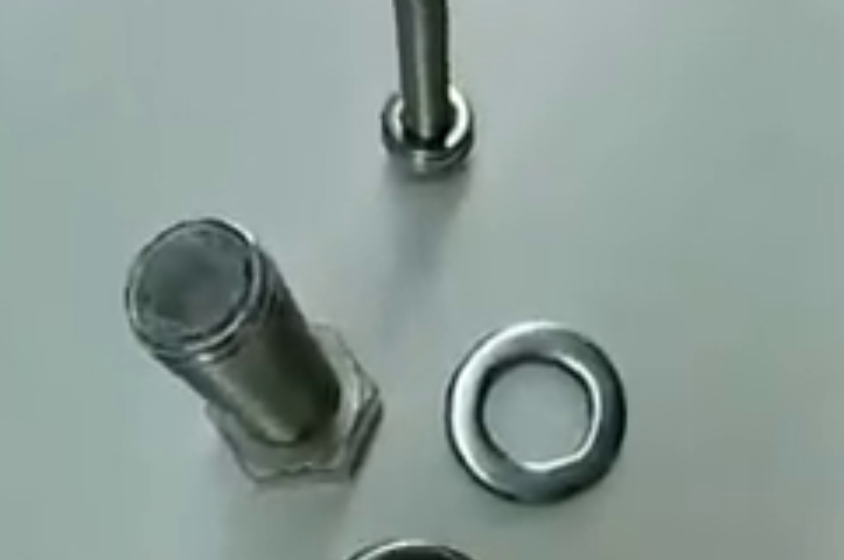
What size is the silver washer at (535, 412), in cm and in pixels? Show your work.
True span ≈ 3.7 cm
Edge pixels: (535, 323), (535, 502)
Span in the image = 502 - 323 = 179 px
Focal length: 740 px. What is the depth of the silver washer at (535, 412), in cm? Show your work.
Depth = focal length · true span / span in the image = 740 · 3.7 / 179 = 15.3 cm
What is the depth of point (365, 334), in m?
0.156
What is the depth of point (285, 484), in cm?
14.4
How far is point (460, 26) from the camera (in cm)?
18.5
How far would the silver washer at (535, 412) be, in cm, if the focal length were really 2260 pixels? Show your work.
Depth = focal length · true span / span in the image = 2260 · 3.7 / 179 = 46.7 cm
